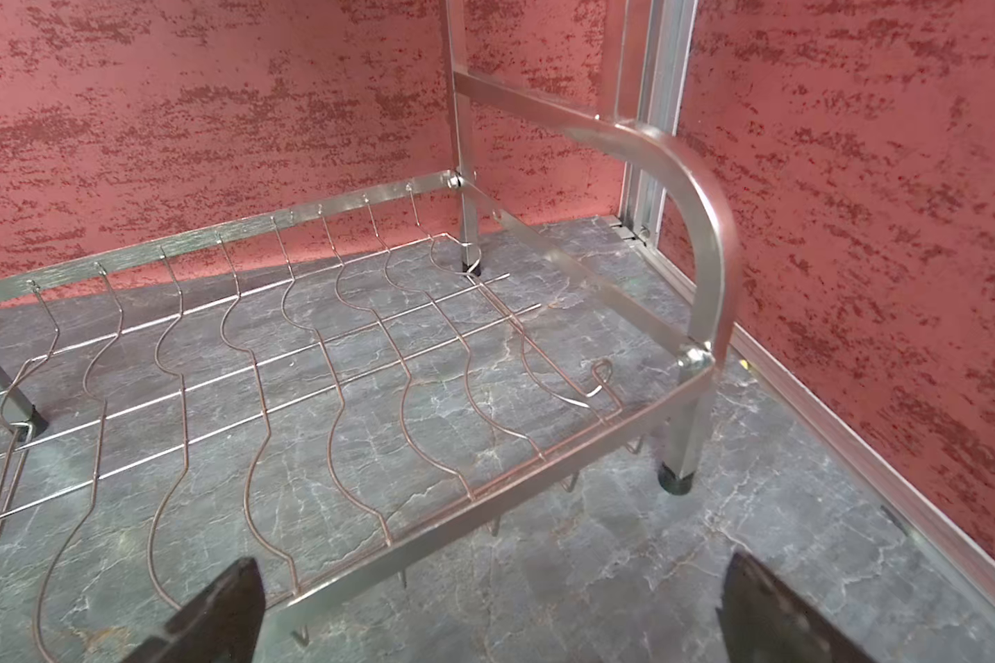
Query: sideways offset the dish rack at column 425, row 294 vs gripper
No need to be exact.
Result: Looks like 4 centimeters to the left.
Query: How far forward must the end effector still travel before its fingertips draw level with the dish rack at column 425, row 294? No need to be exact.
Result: About 29 centimeters along the axis.
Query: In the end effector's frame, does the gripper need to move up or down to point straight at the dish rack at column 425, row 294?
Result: You'd move down.
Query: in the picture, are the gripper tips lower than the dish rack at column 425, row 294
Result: Yes.
